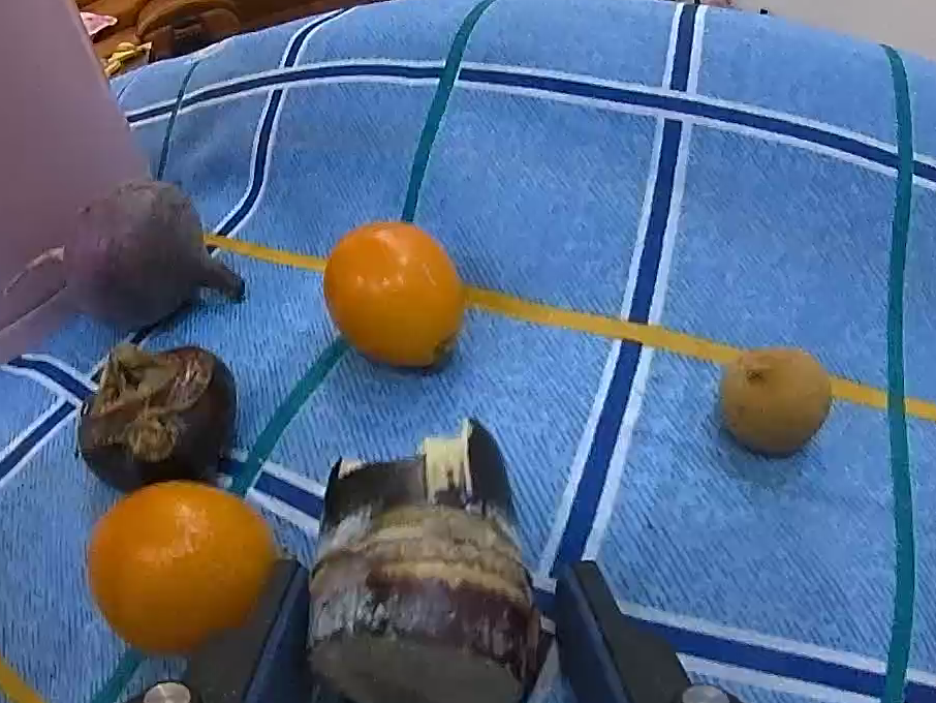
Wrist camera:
<question>With a gradient filter shading the upper part of the frame, which of the orange @ column 393, row 292 or the dark wrinkled fruit @ column 160, row 416 receives heavier shading?</question>
<answer>The orange</answer>
<question>With pixel rows counted downward from the top edge, which has the larger row number, the dark wrinkled fruit @ column 160, row 416 or the orange @ column 393, row 292?</question>
<answer>The dark wrinkled fruit</answer>
<question>Starting at the orange @ column 393, row 292 in the picture, which horizontal direction leads toward the dark wrinkled fruit @ column 160, row 416, left or right?</question>
<answer>Left</answer>
<question>To drag the dark wrinkled fruit @ column 160, row 416 toward the middle of the image, which side of it do you hold, right or left?</question>
<answer>Right</answer>
